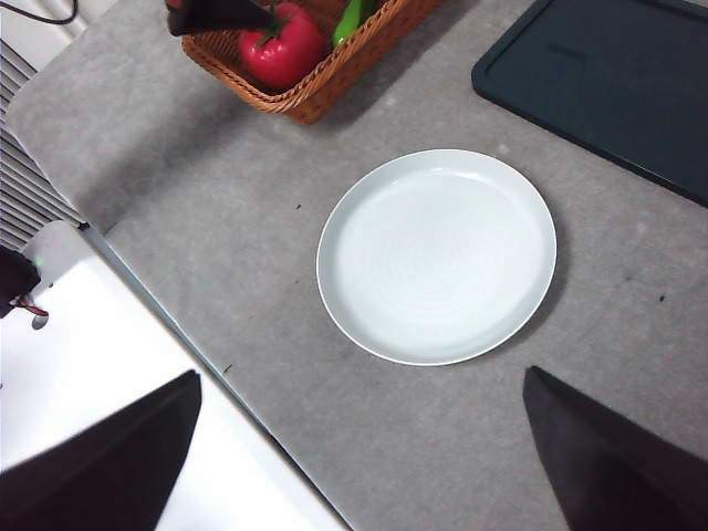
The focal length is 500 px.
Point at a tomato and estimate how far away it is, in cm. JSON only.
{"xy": [282, 50], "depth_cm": 47.7}
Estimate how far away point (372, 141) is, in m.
0.472
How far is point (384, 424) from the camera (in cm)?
35.9
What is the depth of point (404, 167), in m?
0.433
